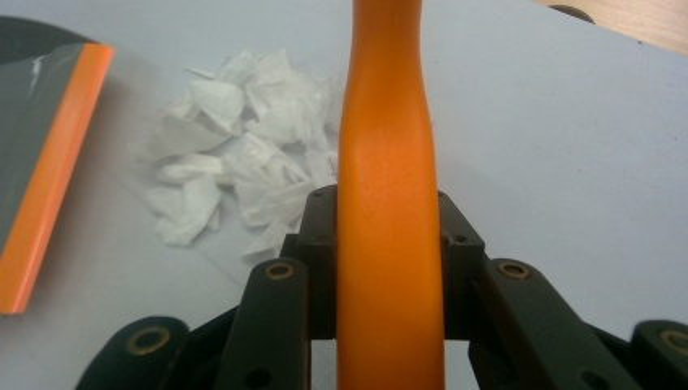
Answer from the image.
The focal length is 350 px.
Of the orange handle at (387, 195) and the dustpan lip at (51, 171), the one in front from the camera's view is the orange handle.
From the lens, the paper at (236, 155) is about 7.6 inches away.
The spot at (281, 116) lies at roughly 8.5 inches from the camera.
